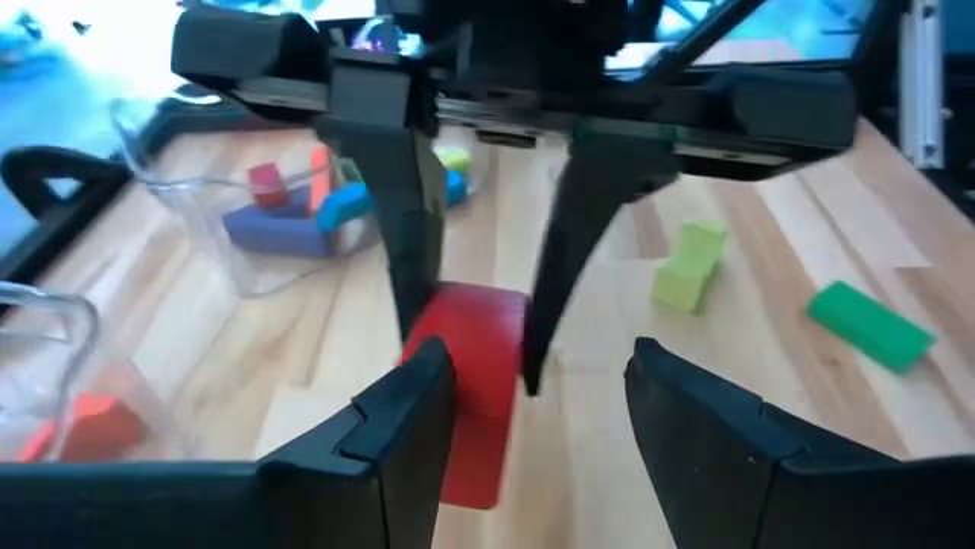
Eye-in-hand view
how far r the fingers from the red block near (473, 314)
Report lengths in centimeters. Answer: 3.0 cm.
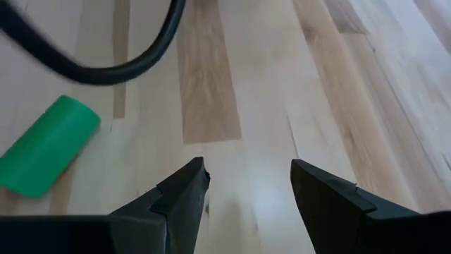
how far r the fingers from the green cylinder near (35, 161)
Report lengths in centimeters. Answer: 12.5 cm.
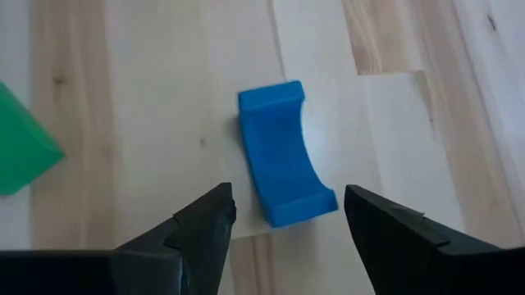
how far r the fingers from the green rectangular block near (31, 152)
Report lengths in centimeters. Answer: 11.7 cm.
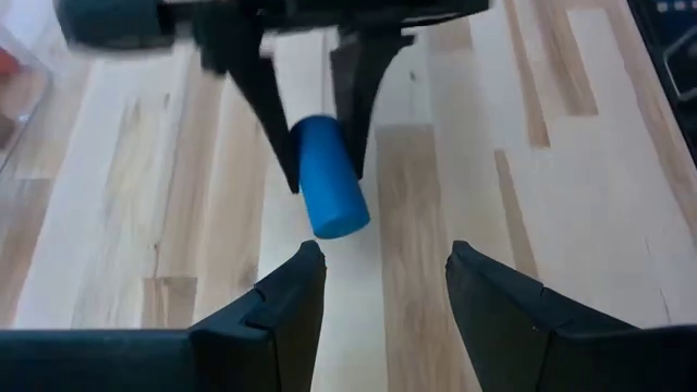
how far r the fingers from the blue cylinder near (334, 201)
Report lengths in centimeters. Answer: 7.9 cm.
